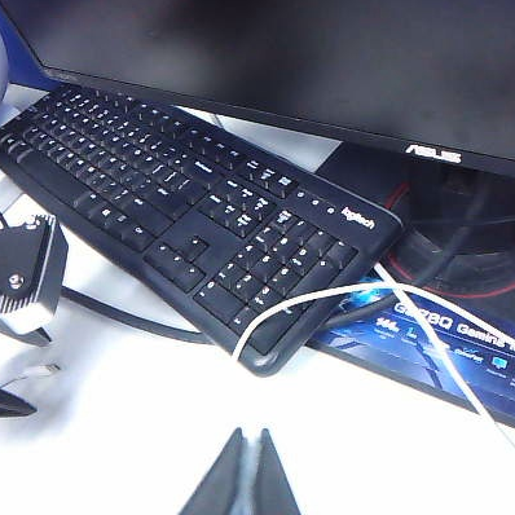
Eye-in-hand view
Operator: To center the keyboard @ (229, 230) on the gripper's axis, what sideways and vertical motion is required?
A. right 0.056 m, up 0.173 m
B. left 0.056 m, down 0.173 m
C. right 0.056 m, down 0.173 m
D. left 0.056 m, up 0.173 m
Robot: B
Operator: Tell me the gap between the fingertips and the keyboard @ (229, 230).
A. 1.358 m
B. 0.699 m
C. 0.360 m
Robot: C
